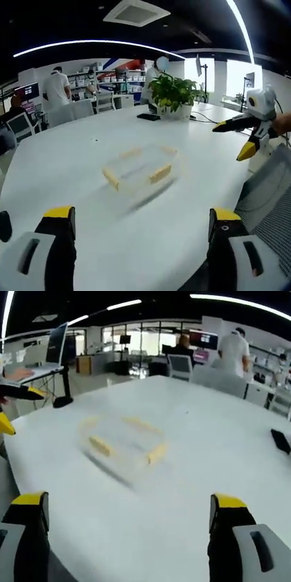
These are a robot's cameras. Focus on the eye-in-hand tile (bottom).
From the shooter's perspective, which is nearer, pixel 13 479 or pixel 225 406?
pixel 13 479

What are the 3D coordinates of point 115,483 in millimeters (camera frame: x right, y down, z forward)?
(-56, 91, 273)

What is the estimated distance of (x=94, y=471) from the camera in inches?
11.49

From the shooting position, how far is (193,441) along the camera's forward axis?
40.8cm

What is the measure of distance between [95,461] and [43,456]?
0.461 ft

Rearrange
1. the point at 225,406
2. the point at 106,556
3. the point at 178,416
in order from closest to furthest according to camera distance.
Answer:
the point at 106,556
the point at 178,416
the point at 225,406

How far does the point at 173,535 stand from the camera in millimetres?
195

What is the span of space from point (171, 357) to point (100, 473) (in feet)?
8.28

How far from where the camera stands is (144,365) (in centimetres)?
502.7

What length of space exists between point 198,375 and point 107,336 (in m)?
5.95

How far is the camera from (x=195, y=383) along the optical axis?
42.37 inches

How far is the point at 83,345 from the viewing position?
15.910ft

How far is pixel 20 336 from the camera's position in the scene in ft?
10.76

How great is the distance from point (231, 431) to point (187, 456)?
25.6 cm

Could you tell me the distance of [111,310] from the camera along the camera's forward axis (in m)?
4.59

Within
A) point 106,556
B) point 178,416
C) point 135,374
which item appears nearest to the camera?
point 106,556

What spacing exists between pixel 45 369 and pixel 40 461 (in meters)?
0.60

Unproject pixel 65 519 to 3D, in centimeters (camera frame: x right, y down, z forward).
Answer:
(-12.6, 14.1, 19.3)

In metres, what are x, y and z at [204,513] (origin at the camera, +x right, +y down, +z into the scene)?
(0.109, 0.138, 0.227)

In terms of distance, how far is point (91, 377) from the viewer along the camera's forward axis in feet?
14.45

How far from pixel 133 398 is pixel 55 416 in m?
0.35

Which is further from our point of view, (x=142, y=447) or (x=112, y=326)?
(x=112, y=326)
